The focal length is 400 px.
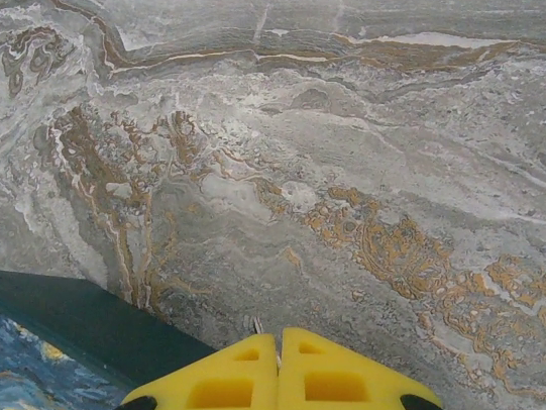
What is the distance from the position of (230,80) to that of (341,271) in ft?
0.363

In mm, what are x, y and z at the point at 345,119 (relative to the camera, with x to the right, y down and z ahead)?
(33, -39, 180)

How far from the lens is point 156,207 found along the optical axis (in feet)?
0.634

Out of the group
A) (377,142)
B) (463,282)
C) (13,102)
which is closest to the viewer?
(463,282)

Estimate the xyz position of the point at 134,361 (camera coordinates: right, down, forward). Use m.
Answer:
(-0.043, 0.049, 0.123)

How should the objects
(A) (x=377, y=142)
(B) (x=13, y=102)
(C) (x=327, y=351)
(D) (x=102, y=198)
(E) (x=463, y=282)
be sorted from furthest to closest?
(B) (x=13, y=102)
(D) (x=102, y=198)
(A) (x=377, y=142)
(E) (x=463, y=282)
(C) (x=327, y=351)

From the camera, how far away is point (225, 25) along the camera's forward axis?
0.211 m

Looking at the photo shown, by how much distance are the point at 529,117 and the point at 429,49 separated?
52 millimetres

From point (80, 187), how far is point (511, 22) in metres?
0.222

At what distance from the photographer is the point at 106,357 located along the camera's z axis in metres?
0.114

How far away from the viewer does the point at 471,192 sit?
0.519ft

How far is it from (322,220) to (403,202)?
0.113 ft

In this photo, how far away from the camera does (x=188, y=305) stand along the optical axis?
0.176 meters

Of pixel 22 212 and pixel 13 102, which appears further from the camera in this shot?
pixel 13 102

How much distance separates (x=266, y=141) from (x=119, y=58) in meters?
0.108

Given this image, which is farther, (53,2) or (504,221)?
(53,2)

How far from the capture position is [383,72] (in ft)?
0.594

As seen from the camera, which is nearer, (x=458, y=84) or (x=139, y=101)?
(x=458, y=84)

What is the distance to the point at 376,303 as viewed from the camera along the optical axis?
0.157 metres

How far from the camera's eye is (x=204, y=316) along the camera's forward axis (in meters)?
0.173

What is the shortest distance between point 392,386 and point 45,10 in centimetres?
29.4

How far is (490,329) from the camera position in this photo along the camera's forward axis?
0.144 metres

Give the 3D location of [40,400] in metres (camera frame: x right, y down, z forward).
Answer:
(-0.066, 0.056, 0.111)
